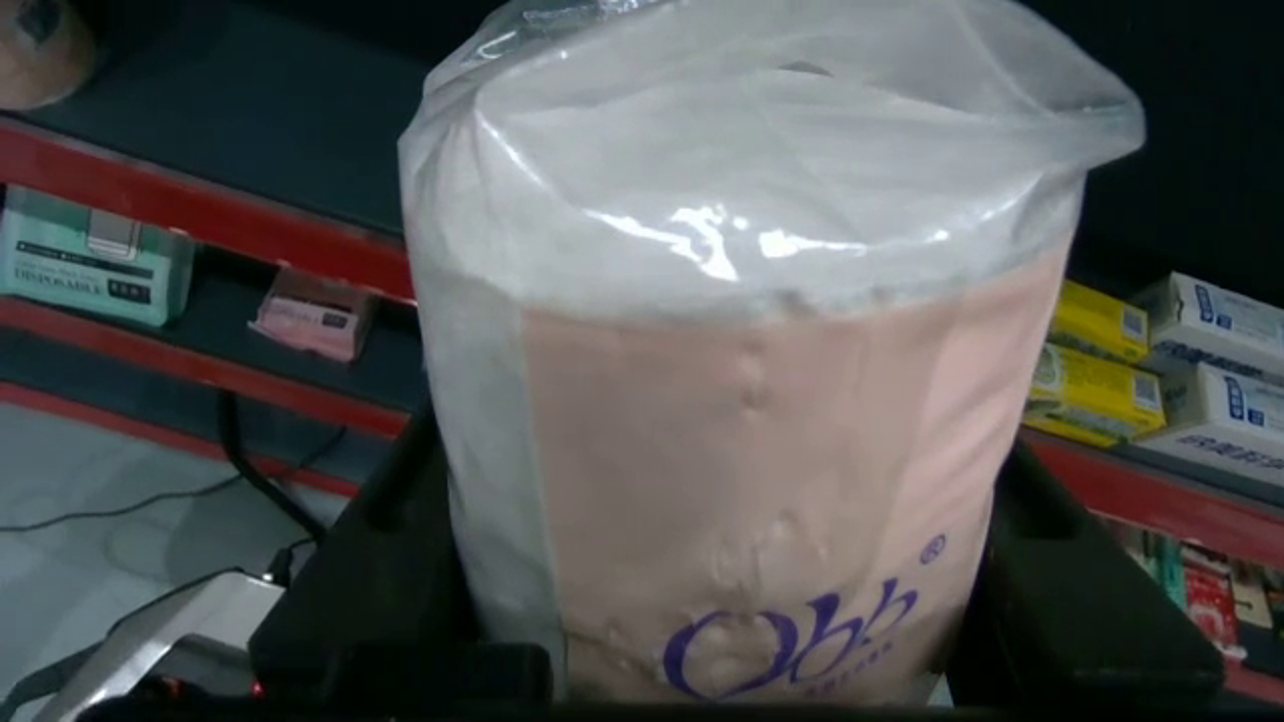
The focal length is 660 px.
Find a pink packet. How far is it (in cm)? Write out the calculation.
Position in the image: (313, 315)
Opposite edges: (264, 298), (367, 331)
Size in the image = sqrt((367 - 264)**2 + (331 - 298)**2) = 108 px
Actual size ~ 12.5 cm
Distance from the camera = focal length * actual size / size in the image = 660 * 12.5 / 108 = 76.4 cm
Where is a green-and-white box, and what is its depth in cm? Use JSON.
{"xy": [81, 251], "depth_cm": 72.7}
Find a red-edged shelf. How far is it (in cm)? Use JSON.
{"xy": [201, 195], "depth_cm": 40.2}
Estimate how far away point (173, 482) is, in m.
1.158
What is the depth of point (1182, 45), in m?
0.452
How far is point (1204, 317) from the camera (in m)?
0.400
